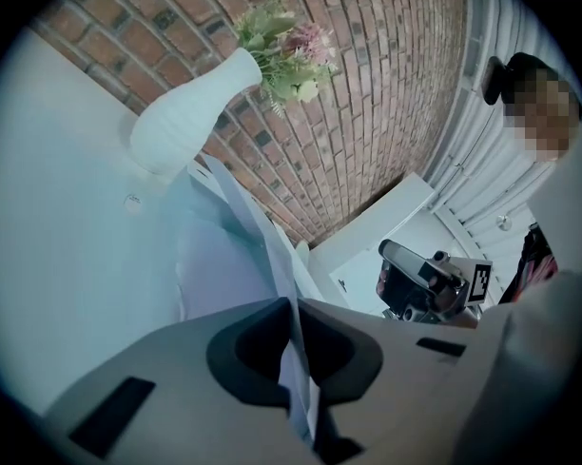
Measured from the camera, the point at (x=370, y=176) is 861 mm away.
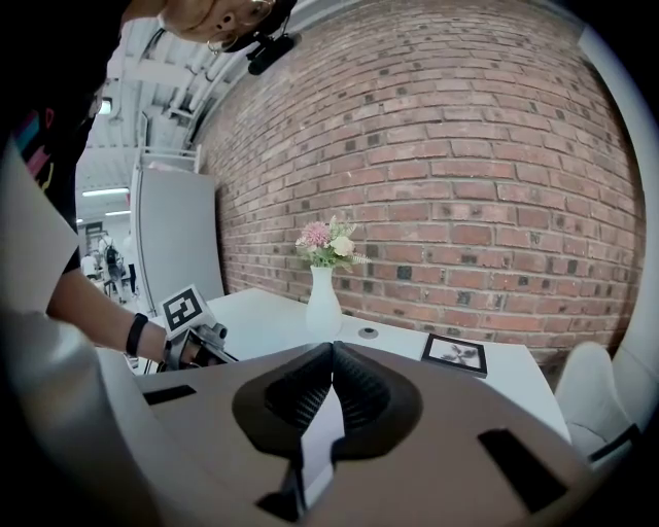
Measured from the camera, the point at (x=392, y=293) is 474 mm away.
